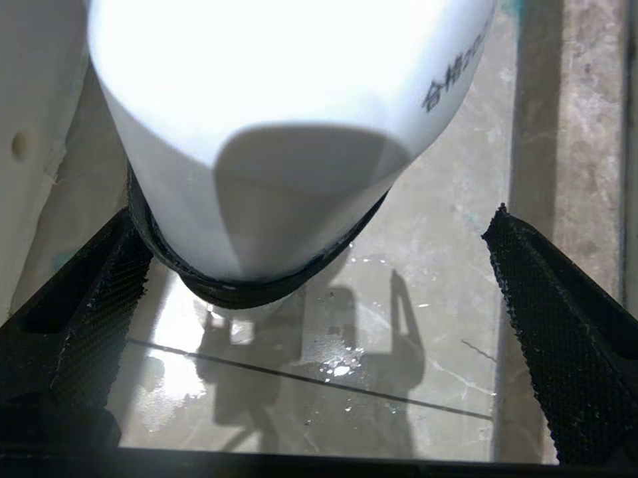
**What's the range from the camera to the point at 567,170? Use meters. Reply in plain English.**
Maybe 0.278m.

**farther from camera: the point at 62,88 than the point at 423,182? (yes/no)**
No.

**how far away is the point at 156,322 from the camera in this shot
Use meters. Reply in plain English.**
About 0.233m.

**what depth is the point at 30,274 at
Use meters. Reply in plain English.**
The depth is 0.219m.

